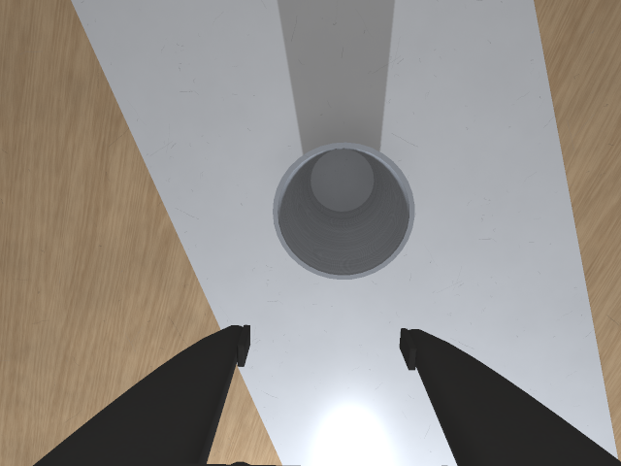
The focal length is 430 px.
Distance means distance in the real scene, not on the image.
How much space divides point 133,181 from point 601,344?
449 mm

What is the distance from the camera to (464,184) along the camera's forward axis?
0.36 m

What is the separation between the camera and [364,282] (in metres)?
0.39

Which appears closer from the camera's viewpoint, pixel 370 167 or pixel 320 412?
pixel 370 167

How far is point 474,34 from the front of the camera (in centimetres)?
32.2

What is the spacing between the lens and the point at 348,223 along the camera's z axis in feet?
1.11

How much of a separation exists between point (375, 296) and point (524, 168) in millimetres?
166

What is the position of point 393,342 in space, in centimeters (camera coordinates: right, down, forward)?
(7.9, 10.4, 40.5)

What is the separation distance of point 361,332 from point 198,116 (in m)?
0.24

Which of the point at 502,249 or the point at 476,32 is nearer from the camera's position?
the point at 476,32

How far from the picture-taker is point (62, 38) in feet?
1.13

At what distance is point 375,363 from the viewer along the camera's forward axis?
41.3 cm

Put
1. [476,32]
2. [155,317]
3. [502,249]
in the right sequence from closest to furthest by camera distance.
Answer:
[476,32]
[502,249]
[155,317]

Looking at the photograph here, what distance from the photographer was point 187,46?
33.8 cm

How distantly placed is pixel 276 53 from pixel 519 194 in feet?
0.76

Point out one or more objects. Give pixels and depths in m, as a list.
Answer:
- cup [343, 211]: 0.366 m

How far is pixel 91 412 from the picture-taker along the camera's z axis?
455 millimetres

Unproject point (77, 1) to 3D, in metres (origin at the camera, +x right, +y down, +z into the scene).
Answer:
(-0.183, -0.182, 0.334)
